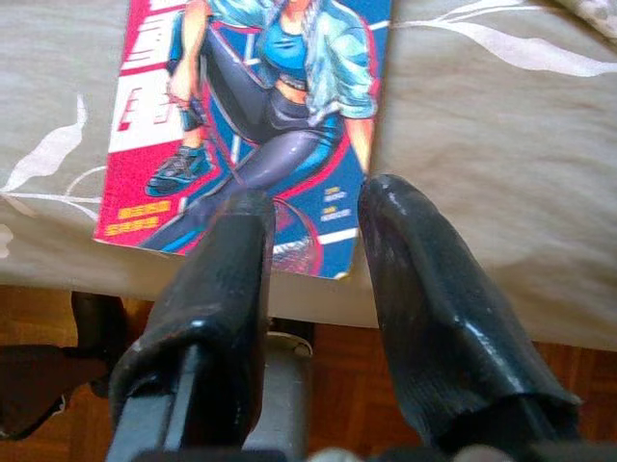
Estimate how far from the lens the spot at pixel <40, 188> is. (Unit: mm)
The spot at pixel <40, 188> has a depth from the camera of 234 mm.
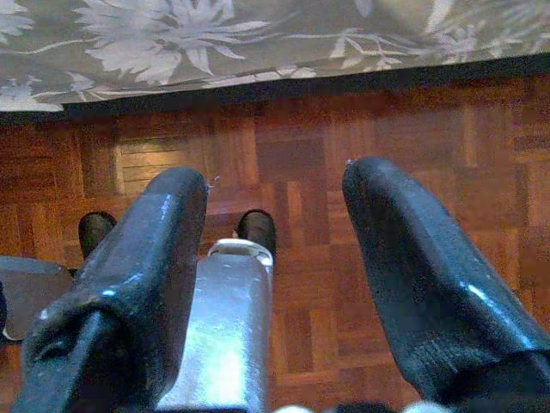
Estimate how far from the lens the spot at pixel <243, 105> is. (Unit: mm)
The spot at pixel <243, 105> has a depth from the camera of 666 mm.
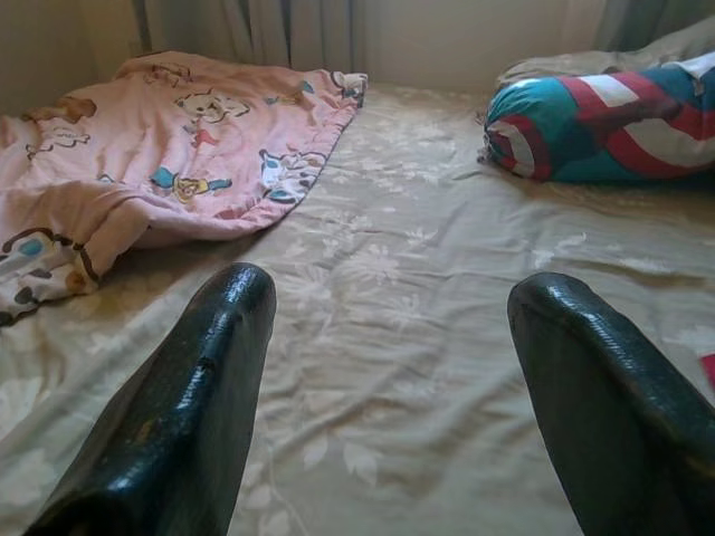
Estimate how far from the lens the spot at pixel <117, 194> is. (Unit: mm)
The spot at pixel <117, 194> has a depth from the camera of 527 mm.
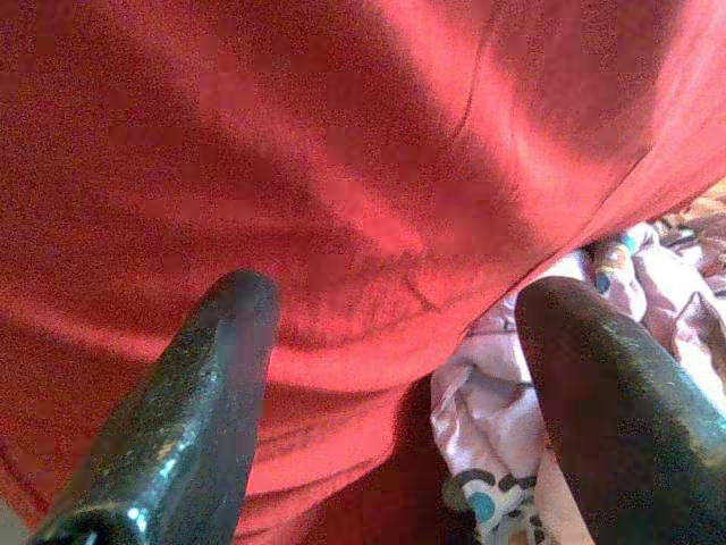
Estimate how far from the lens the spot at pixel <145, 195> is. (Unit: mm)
The spot at pixel <145, 195> has a depth from the camera of 95 mm.
